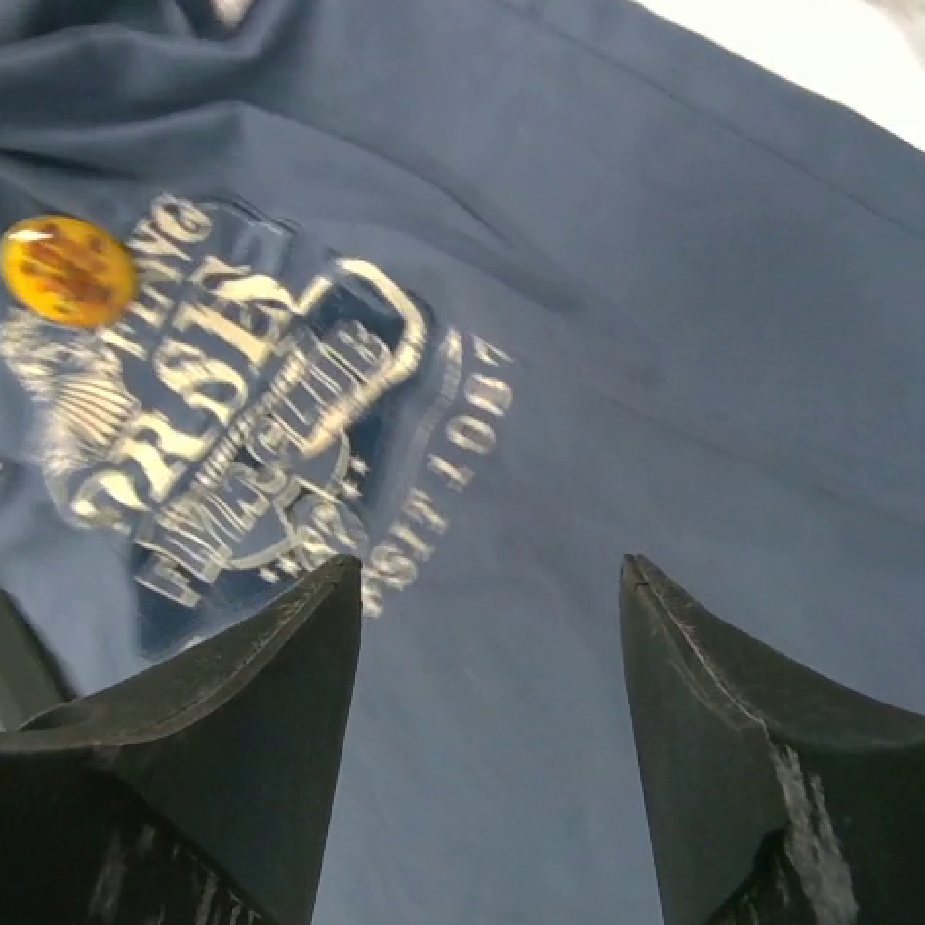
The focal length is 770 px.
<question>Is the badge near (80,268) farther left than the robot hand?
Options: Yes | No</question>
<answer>Yes</answer>
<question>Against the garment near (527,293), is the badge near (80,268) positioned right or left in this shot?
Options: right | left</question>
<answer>left</answer>
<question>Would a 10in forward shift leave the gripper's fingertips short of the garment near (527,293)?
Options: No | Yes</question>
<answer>No</answer>
